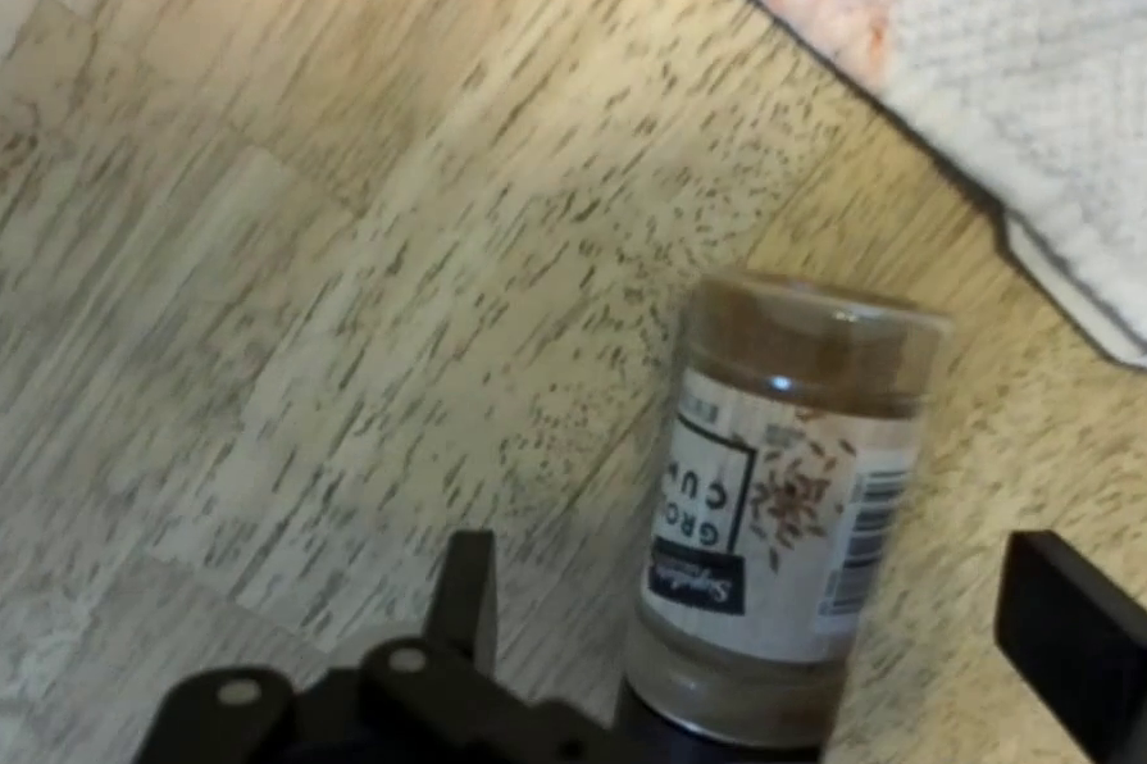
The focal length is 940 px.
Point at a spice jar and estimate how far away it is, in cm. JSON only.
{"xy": [793, 495], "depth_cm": 16.6}
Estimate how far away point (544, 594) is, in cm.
20.9
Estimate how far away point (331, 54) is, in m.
0.171
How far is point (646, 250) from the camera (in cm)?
18.7
